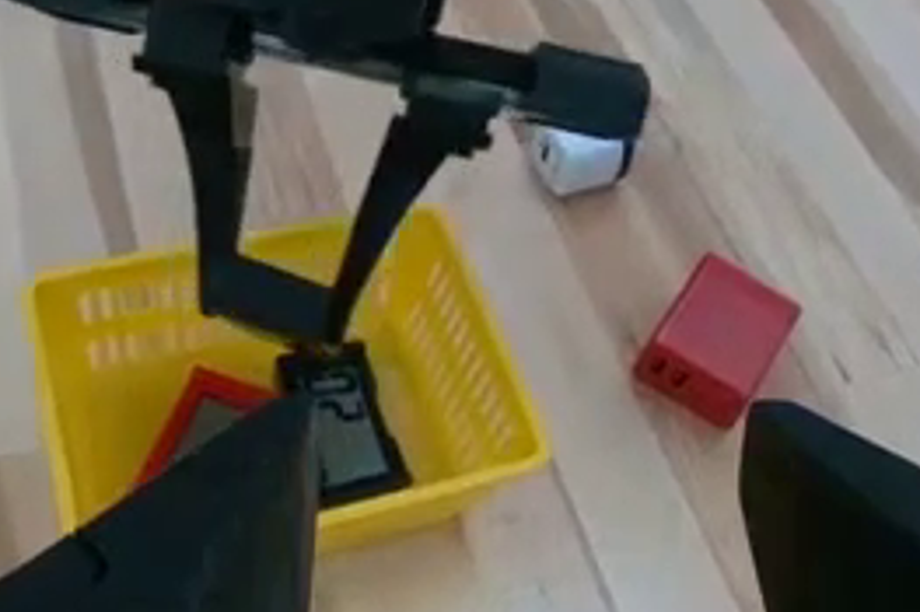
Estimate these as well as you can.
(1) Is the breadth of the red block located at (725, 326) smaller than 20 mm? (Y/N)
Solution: N
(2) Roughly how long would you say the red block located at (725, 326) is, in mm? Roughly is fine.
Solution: 60 mm
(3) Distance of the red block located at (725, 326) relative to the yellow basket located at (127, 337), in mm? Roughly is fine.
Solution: 229 mm
